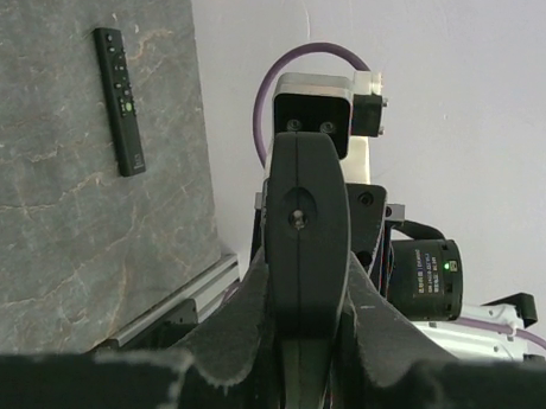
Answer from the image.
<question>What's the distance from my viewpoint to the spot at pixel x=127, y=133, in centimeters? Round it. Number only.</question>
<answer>55</answer>
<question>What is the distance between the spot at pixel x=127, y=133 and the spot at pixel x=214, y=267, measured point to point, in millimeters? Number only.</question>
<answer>300</answer>
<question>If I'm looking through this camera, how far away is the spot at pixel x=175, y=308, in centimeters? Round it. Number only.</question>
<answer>64</answer>
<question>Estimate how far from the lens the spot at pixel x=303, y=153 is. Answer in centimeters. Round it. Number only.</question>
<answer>9</answer>
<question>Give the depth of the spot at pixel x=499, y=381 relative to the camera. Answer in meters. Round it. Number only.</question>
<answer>0.03</answer>
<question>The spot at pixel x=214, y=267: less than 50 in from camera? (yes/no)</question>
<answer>Yes</answer>
